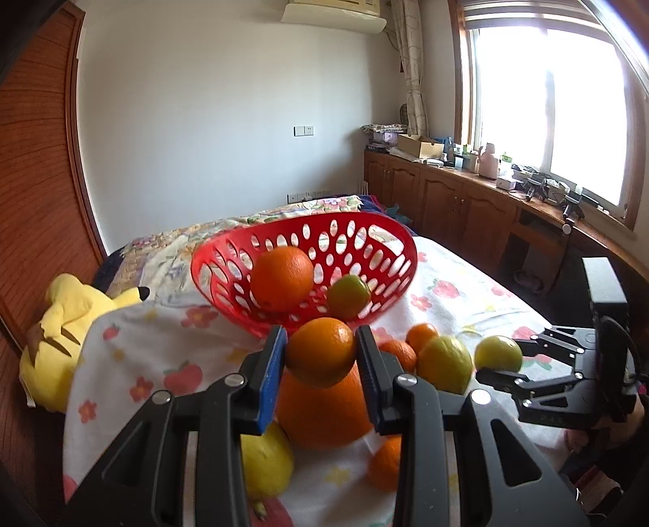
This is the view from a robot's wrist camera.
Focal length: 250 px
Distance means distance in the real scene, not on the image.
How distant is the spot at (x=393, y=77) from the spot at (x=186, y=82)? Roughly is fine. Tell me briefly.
They're about 182 cm apart.

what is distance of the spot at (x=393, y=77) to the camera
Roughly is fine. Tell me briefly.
179 cm, roughly.

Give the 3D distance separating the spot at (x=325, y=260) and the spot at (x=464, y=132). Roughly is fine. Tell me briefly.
Roughly 187 cm.

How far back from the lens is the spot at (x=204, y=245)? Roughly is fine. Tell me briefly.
Approximately 26 cm.

